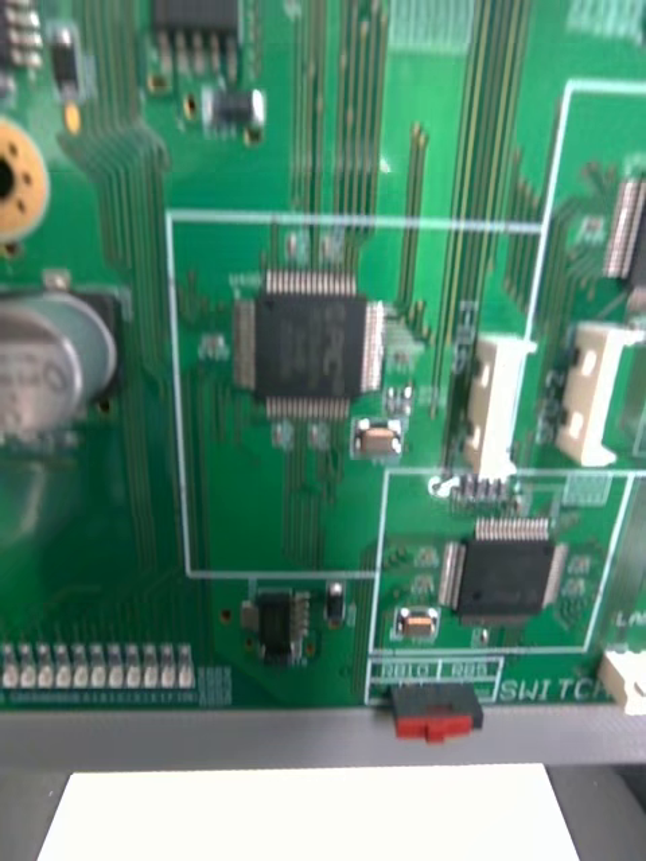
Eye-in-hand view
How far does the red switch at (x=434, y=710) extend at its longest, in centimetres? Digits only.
1.0
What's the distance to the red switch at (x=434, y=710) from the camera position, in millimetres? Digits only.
60
